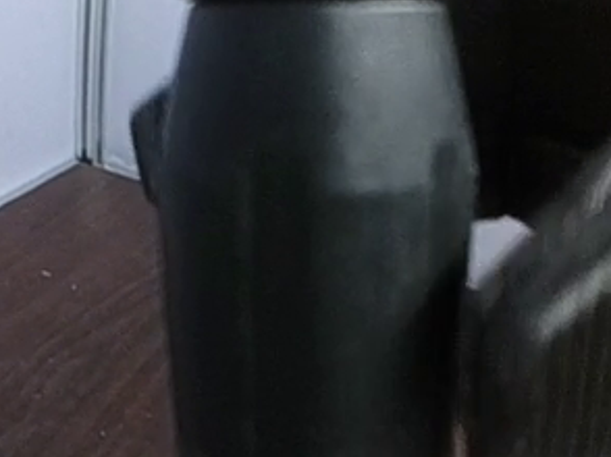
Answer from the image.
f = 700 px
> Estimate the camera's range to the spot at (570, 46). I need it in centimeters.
11.8cm
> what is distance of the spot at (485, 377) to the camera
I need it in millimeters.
44mm
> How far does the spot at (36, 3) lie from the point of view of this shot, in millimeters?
725mm
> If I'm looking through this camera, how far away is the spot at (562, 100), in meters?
0.124m
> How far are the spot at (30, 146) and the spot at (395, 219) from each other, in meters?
0.823m
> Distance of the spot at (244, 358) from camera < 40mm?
nope
